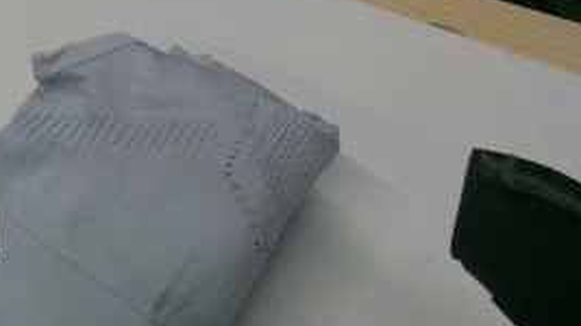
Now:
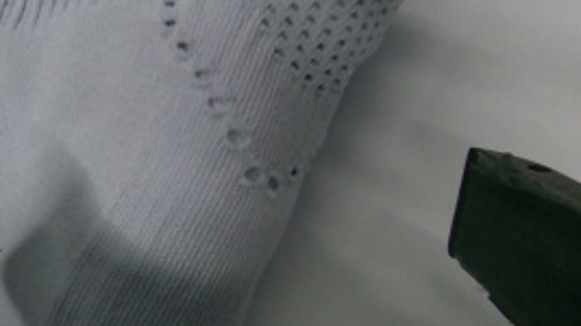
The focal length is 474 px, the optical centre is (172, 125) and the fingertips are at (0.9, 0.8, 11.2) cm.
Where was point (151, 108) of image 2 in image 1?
[214, 208]
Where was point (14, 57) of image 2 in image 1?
[120, 165]
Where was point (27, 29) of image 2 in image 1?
[131, 152]
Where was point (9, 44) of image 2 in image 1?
[118, 158]
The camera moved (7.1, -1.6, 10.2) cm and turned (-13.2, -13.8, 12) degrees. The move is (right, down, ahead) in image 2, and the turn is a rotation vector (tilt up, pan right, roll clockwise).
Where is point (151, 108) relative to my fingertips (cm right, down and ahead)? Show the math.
Same point in image 1: (214, 208)
Lens distortion: small
Corrected for the turn = (214, 208) rotated by (13.2, 13.8, -12) degrees = (338, 76)
Disparity in x = 338 - 151 = 187 px
Pixels from centre = 338 - 172 = 166 px
Depth = (focal length · move right - pixels from centre · move ahead) / disparity = (474 · 7.1 - 166 · 10.2) / 187 = (3365.4 - 1693.2) / 187 = 1672.2 / 187 = 8.9 cm
Right of the camera = (x - centre x) · depth / focal length = (151 - 172) · 8.9 / 474 = -0.4 cm
Down from the camera = (y - centre y) · depth / focal length = (108 - 125) · 8.9 / 474 = -0.3 cm
Offset = (right, down, depth) - fingertips = (-0.4, -0.3, 8.9) - (0.9, 0.8, 11.2) = (-1.3, -1.1, -2.3) cm
Between the fingers? maybe
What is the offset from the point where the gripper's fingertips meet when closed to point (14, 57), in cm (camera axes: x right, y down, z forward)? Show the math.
Same point in image 1: (120, 165)
Lens distortion: small
Corrected for the turn = (120, 165) rotated by (13.2, 13.8, -12) degrees = (232, 53)
Disparity in x = 232 - 14 = 218 px
Pixels from centre = 232 - 172 = 60 px
Depth = (focal length · move right - pixels from centre · move ahead) / disparity = (474 · 7.1 - 60 · 10.2) / 218 = (3365.4 - 612) / 218 = 2753.4 / 218 = 12.6 cm
Right of the camera = (x - centre x) · depth / focal length = (14 - 172) · 12.6 / 474 = -4.2 cm
Down from the camera = (y - centre y) · depth / focal length = (57 - 125) · 12.6 / 474 = -1.8 cm
Offset = (right, down, depth) - fingertips = (-4.2, -1.8, 12.6) - (0.9, 0.8, 11.2) = (-5.1, -2.6, 1.4) cm
Between the fingers? no
